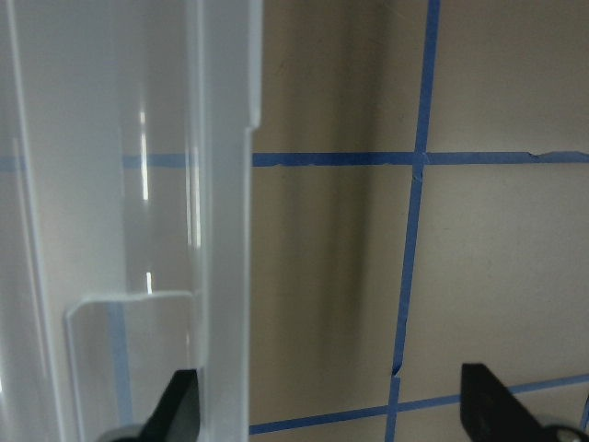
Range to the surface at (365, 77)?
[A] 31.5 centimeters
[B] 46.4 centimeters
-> A
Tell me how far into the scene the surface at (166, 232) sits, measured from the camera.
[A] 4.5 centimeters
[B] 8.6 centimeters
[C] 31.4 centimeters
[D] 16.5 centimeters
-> C
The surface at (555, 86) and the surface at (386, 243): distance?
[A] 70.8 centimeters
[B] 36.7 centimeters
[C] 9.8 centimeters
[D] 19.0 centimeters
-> D
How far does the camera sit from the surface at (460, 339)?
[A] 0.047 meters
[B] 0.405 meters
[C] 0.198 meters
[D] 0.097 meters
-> B
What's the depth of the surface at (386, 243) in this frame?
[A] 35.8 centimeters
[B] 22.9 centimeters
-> A
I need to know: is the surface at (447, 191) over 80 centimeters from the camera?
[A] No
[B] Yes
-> A
